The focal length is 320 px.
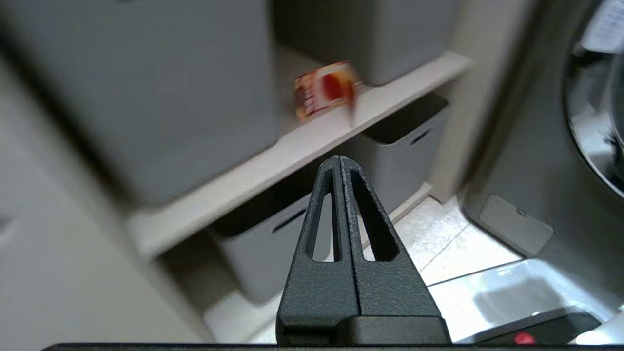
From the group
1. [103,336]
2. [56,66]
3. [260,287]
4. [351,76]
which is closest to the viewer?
[56,66]

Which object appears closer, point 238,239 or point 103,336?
point 103,336

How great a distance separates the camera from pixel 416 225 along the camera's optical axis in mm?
937

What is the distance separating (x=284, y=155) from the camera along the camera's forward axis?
0.511 meters

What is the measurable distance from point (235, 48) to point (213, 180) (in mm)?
193

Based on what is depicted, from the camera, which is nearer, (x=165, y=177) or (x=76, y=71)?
(x=76, y=71)

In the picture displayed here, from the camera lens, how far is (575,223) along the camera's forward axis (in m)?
0.678

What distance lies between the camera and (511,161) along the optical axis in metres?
0.733

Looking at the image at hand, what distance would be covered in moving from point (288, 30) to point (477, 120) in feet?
1.651

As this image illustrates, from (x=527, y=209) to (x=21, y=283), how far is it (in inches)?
36.06

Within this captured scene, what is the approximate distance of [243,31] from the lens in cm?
36.9

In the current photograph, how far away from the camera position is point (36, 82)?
0.304 metres

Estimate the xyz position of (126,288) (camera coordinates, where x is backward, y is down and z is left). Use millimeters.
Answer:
(-390, 136, 226)

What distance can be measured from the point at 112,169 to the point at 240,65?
20.1 centimetres

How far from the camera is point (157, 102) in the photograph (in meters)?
0.350

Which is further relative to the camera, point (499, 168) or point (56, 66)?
point (499, 168)

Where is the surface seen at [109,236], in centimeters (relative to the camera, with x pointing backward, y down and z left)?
(-33.8, 6.2, 21.3)

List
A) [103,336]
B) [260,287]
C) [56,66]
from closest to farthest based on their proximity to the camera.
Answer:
1. [56,66]
2. [103,336]
3. [260,287]

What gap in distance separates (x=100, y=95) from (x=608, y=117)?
758 millimetres

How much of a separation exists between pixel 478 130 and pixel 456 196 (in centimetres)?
27.4

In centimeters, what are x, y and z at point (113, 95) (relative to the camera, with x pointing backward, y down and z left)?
(-31.8, -8.2, 19.7)

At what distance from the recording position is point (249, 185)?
18.55 inches

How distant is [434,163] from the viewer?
931 millimetres
